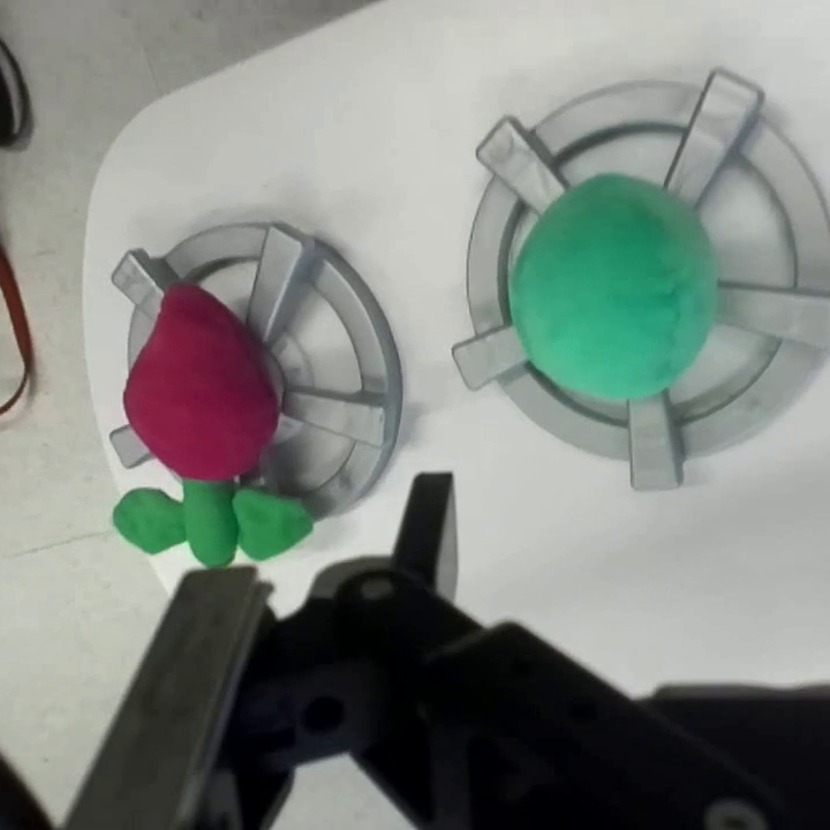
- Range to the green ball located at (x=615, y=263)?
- Looks like 25.1 cm.
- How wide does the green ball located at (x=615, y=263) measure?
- About 6.3 cm across.
